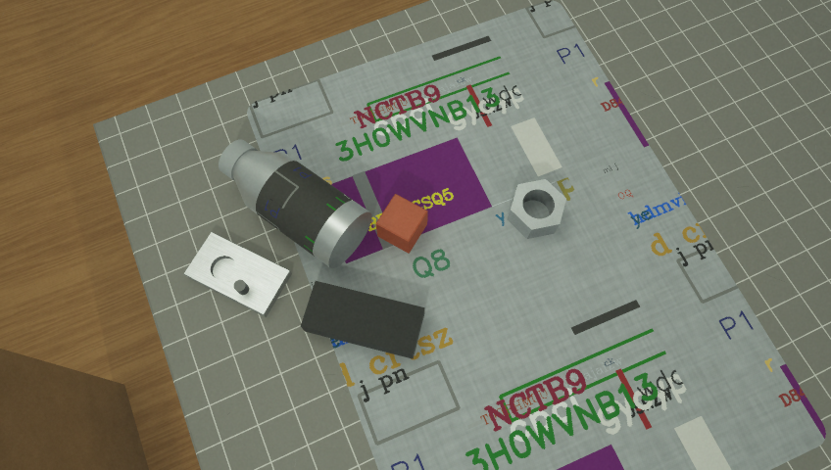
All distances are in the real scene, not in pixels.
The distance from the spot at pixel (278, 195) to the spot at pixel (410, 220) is 9.7 cm.
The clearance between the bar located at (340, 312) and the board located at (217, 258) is 2.4 cm.
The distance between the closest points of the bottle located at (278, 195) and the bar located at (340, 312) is 1.2 cm.
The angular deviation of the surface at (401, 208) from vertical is 90°.
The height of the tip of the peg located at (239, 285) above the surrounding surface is 1.0 cm.
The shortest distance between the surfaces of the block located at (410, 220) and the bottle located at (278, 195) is 0.7 cm.
